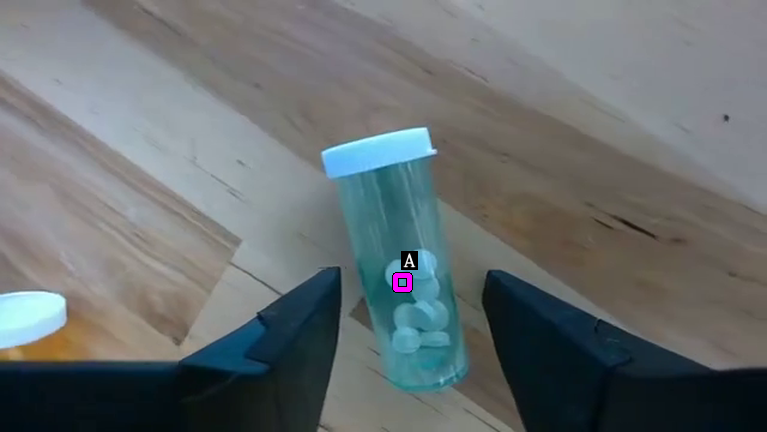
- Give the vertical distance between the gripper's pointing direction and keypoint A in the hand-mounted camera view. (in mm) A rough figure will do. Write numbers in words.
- Eight millimetres up.
